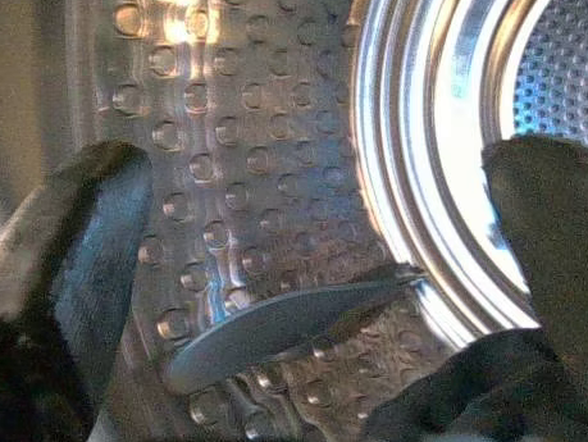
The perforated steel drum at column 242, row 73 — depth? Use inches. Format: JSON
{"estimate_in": 16.9}
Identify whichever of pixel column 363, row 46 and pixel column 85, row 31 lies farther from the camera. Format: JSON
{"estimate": "pixel column 363, row 46"}
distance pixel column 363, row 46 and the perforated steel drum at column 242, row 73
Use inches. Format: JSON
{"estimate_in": 5.3}
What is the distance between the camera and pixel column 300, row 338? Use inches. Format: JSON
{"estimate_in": 17.0}
